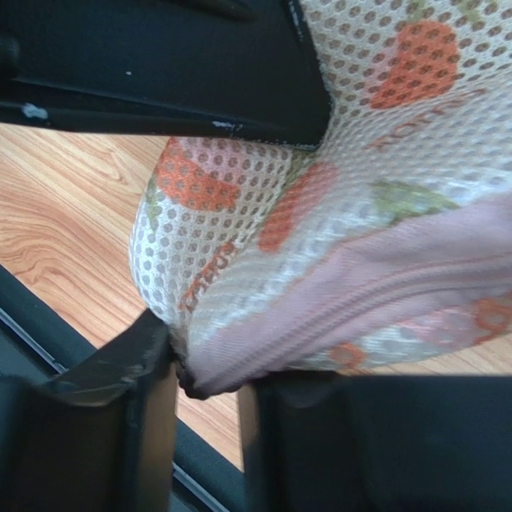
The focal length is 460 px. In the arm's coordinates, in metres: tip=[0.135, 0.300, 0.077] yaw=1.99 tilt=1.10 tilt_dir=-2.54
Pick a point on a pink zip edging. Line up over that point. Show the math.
Pink zip edging: pixel (455, 235)
Going straight down, the gripper lands at: (208, 307)
Gap right in the picture ≈ 0.064 m
Gap up in the picture ≈ 0.004 m
Picture right, in the arm's axes = (cos(yaw), sin(yaw)) = (cos(1.99), sin(1.99)) = (-0.407, 0.913)
Picture up, in the arm's axes = (-sin(yaw), cos(yaw)) = (-0.913, -0.407)
Move = gap right · picture right + gap up · picture up = 0.064 · (-0.407, 0.913) + 0.004 · (-0.913, -0.407) = (-0.030, 0.057) m
New position = tip + move = (0.135, 0.300) + (-0.030, 0.057) = (0.105, 0.357) m
Distance to move = √((-0.030)² + 0.057²) = 0.064 m
Already lined up (within 0.02 m)? 0.064 ≥ 0.02, so no
